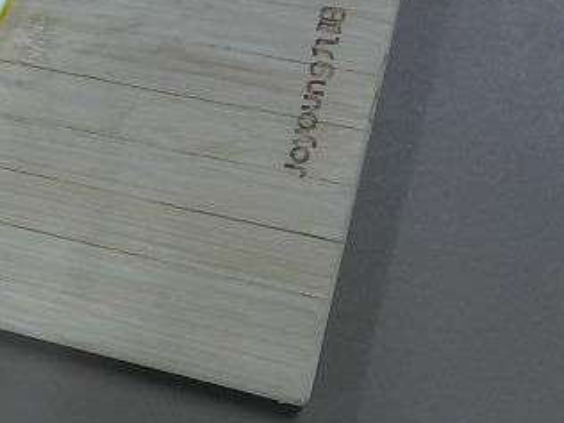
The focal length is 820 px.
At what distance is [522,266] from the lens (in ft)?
1.078

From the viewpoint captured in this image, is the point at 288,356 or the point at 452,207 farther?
the point at 452,207

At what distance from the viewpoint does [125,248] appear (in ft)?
1.062

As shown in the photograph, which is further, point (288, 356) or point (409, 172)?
point (409, 172)

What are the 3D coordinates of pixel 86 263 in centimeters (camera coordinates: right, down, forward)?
(-7.8, 2.1, 32.4)

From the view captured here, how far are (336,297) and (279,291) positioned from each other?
0.086 ft

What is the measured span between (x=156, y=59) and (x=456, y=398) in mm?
178

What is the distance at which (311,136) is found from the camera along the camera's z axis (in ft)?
1.071

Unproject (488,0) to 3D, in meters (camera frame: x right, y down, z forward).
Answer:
(0.082, -0.085, 0.348)

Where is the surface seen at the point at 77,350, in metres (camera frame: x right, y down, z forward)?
(-0.084, 0.057, 0.332)

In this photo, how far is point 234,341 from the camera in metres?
0.315

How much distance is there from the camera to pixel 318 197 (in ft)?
1.057

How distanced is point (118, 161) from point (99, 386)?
9.2 centimetres

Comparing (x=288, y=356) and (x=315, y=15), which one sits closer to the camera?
(x=288, y=356)

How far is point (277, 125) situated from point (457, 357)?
0.113 metres

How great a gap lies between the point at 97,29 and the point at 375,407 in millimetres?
190

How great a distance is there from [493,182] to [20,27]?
20.4 cm

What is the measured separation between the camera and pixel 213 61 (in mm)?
335

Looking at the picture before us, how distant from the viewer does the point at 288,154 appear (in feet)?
1.069

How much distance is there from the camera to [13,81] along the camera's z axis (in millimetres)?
339

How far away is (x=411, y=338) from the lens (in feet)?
1.070
